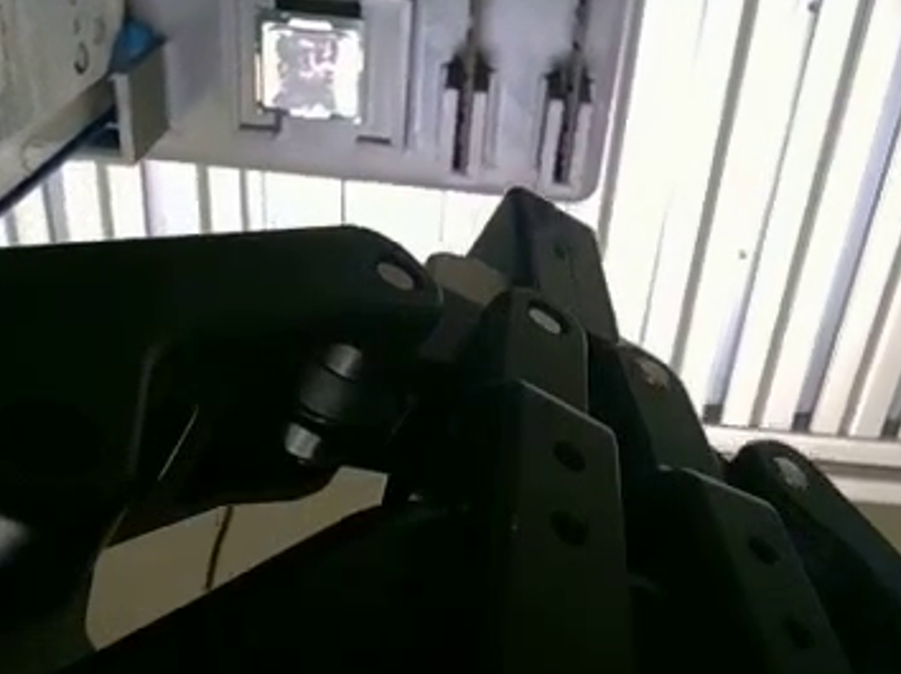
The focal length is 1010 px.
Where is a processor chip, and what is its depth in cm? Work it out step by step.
Location: (309, 52)
Edges: (261, 63), (362, 70)
Apparent size = sqrt((362 - 261)^2 + (70 - 63)^2) = 101 px
True size: about 3.5 cm
Distance from the camera = focal length * true size / apparent size = 1010 * 3.5 / 101 = 35.0 cm
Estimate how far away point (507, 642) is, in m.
0.067
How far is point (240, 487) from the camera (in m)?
0.100
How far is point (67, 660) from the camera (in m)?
0.069
